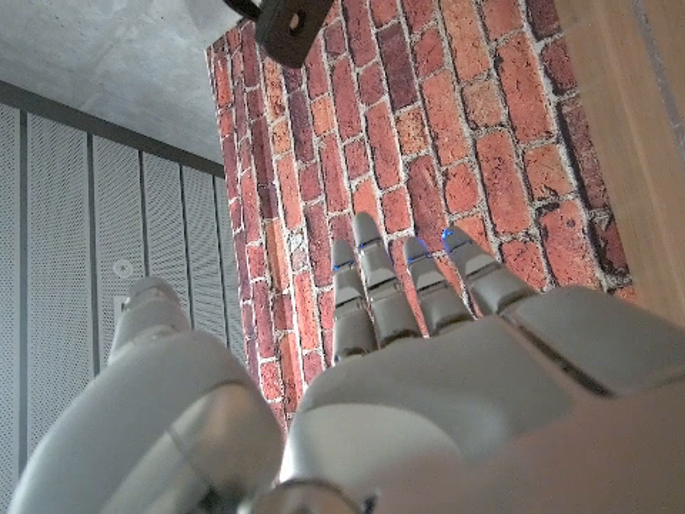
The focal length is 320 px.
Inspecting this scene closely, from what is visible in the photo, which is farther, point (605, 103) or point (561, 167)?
point (561, 167)

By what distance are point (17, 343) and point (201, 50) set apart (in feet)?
3.491

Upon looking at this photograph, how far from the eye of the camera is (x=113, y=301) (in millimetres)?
1218

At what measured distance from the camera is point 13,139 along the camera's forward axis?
1.095 meters

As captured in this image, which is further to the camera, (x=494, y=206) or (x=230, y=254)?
(x=230, y=254)

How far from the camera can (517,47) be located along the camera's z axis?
23.19 inches

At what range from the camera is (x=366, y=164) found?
2.378 ft

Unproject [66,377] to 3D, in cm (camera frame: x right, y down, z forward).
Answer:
(-92.8, 37.4, 105.1)

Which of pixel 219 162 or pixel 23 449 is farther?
pixel 219 162

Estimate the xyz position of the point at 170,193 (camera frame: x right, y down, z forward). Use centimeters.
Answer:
(-82.5, -27.9, 152.5)

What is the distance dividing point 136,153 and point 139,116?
0.497 ft

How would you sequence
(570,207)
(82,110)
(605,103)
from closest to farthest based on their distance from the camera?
(605,103) < (570,207) < (82,110)

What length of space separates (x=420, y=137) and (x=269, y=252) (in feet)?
1.487

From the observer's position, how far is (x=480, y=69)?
61.8 cm

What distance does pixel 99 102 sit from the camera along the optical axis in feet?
4.139

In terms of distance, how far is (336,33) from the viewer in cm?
79.7

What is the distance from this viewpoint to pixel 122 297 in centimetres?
124.7

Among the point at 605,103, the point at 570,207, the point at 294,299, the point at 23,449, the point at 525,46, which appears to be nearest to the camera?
the point at 605,103

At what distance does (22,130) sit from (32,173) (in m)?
0.145

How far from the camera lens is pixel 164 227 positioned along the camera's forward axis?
57.47 inches

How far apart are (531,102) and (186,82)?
122.2 cm

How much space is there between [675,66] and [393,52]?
553 mm

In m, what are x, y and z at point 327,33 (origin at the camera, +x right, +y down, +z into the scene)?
(-0.038, -0.514, 0.810)
